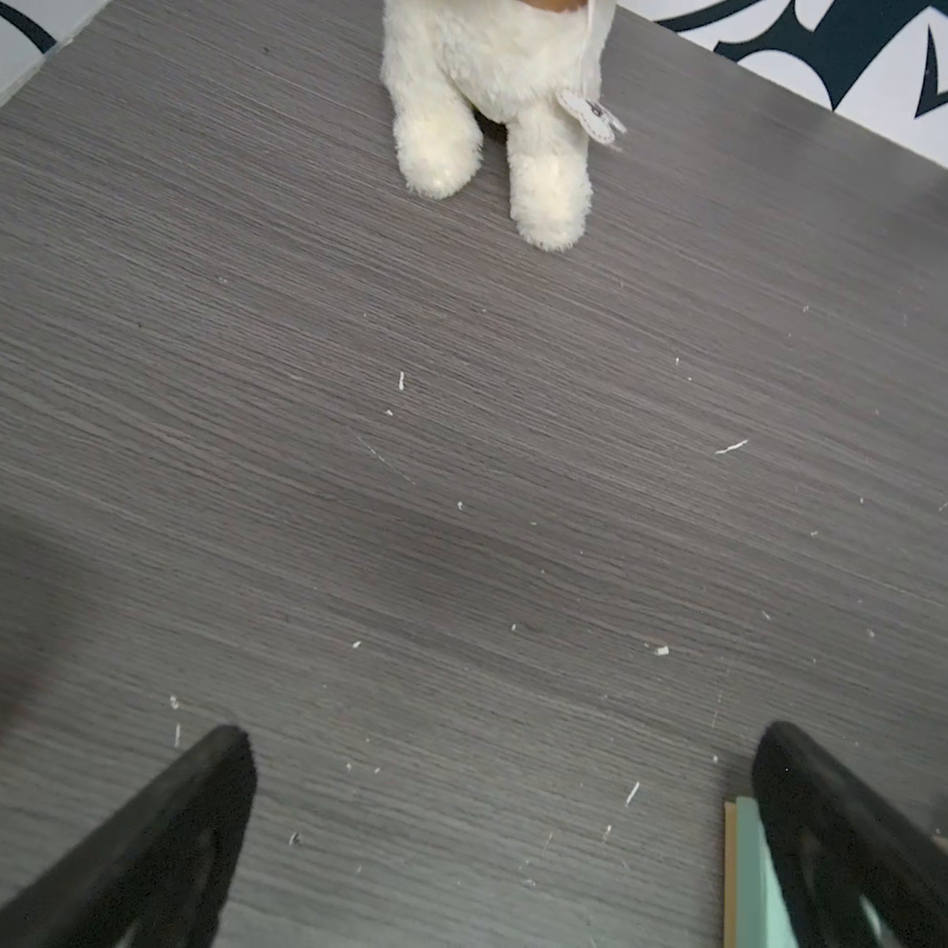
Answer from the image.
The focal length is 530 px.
Q: How far off are the gripper fingertips from the white plush dog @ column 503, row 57?
A: 27.4 centimetres
